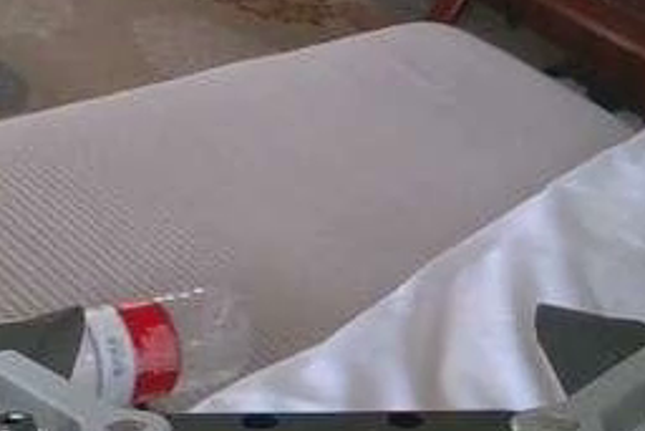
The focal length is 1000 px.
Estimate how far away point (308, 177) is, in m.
1.020
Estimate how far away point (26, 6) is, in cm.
223.2
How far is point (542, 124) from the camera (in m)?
1.427
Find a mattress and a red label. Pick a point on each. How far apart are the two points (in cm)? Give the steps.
Mattress: at (296, 180), depth ≈ 100.5 cm
Red label: at (149, 326), depth ≈ 61.7 cm
Difference across the image ≈ 12.0 cm
Depth difference = 100.5 - 61.7 = 38.8 cm
Straight-line distance = √(difference across the image² + depth difference²) = √(12.0² + 38.8²) = 40.6 cm
